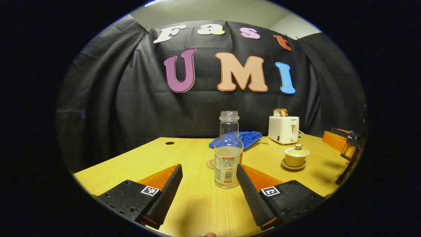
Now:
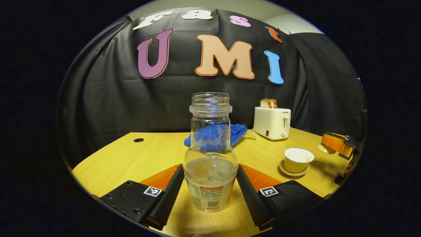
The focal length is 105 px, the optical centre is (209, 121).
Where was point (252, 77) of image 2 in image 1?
[266, 89]
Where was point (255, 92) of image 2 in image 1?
[269, 103]
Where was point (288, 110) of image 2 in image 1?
[297, 118]
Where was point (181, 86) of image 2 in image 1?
[206, 100]
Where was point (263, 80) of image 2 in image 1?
[276, 91]
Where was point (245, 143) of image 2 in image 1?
[259, 147]
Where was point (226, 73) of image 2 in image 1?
[243, 87]
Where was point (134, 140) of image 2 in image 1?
[165, 143]
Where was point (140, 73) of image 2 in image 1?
[170, 87]
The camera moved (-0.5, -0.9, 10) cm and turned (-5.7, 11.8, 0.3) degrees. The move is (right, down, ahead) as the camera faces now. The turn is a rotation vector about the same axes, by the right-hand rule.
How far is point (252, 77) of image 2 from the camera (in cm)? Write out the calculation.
In image 1: (266, 89)
Lens distortion: too large to triangulate
Depth ≈ 49.9 cm
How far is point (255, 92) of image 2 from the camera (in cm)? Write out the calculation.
In image 1: (269, 103)
Lens distortion: too large to triangulate
Depth ≈ 53.1 cm
